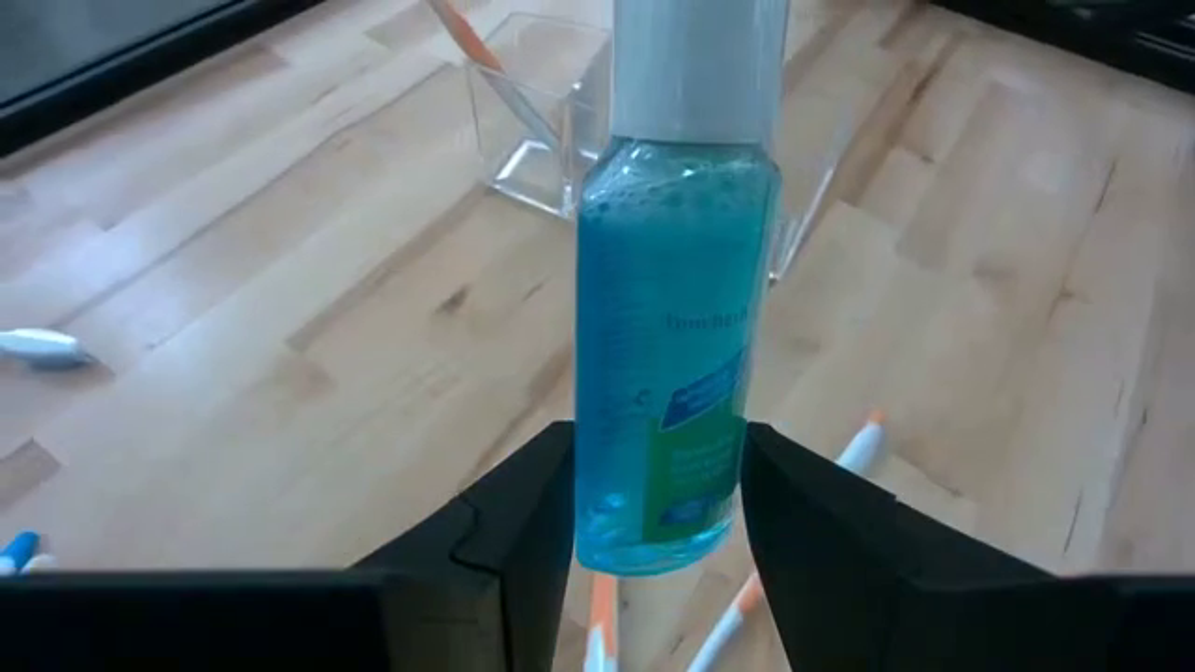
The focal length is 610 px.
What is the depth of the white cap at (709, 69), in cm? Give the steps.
Real size ≈ 2.1 cm
Endpoints: (615, 67), (781, 72)
Size in pixels = √((781 - 615)² + (72 - 67)²) = 166 px
Distance = focal length · real size / size in pixels = 610 · 2.1 / 166 = 7.7 cm
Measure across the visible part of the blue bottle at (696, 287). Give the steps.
Real size ≈ 2.6 cm
Endpoints: (578, 282), (763, 290)
Size in pixels = √((763 - 578)² + (290 - 282)²) = 185 px
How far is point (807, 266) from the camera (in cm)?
33.8
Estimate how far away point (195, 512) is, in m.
0.245
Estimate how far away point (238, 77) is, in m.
0.402
